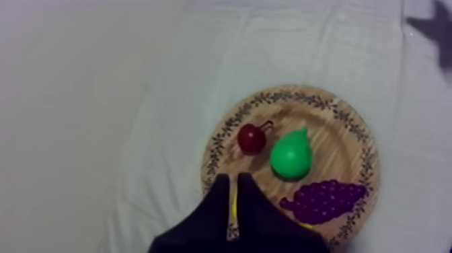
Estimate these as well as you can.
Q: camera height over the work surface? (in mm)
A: 458 millimetres.
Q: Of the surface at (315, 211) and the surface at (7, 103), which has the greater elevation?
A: The surface at (7, 103).
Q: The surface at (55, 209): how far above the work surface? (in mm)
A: 153 millimetres.
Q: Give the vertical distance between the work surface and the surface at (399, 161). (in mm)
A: 0 millimetres.
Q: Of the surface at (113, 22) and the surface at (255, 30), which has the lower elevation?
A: The surface at (255, 30).
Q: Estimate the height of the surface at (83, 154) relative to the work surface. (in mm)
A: 114 millimetres.
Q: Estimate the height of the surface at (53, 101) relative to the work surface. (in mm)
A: 229 millimetres.
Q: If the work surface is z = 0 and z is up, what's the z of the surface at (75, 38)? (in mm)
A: 243 millimetres.
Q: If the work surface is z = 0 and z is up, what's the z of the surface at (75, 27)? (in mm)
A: 254 millimetres.
